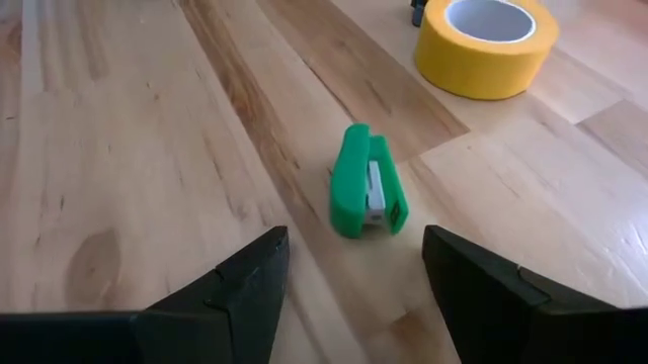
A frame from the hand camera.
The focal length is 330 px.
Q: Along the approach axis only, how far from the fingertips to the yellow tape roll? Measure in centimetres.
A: It's 5.2 cm.
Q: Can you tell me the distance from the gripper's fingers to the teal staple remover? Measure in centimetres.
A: About 1.5 cm straight-line.
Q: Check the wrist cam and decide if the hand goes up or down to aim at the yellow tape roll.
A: Should be up.
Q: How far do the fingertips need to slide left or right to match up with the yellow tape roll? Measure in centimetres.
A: It's 6.0 cm right.
